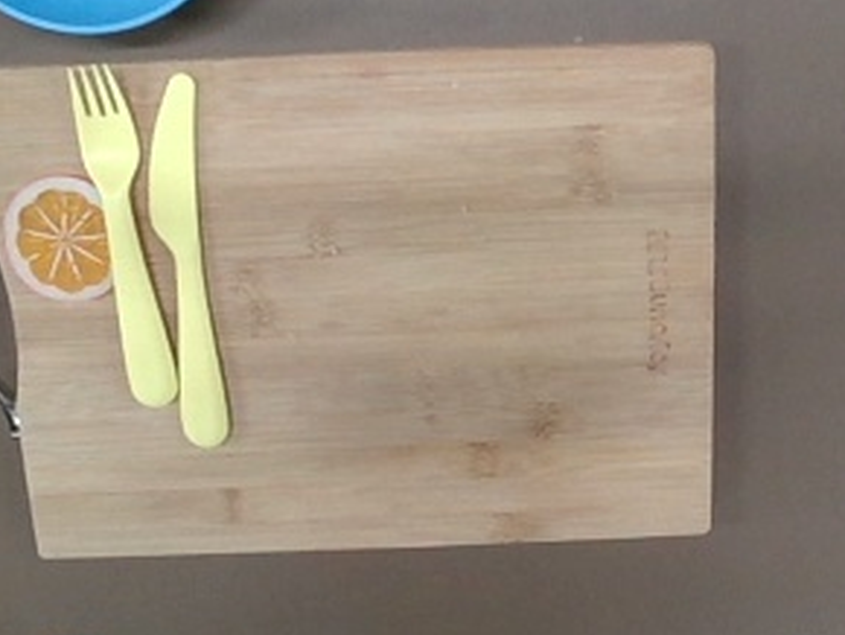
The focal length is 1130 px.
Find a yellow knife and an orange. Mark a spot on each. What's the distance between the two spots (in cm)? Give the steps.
Yellow knife: at (176, 155), depth ≈ 50.2 cm
Orange: at (53, 214), depth ≈ 50.6 cm
Gap in the image plane ≈ 6.2 cm
Depth gap = 50.6 − 50.2 = 0.4 cm
Straight-line distance = √(gap in the image plane² + depth gap²) = √(6.2² + 0.4²) = 6.2 cm
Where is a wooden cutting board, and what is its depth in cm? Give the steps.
Pixel: (461, 240)
Edges: (11, 313), (713, 289)
Size in pixels = √((713 − 11)² + (313 − 289)²) = 702 px
Actual size ≈ 32.4 cm
Distance from the camera = focal length × actual size / size in pixels = 1130 × 32.4 / 702 = 52.2 cm
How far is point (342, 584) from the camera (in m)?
0.567
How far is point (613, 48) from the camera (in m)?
0.499
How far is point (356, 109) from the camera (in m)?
0.502
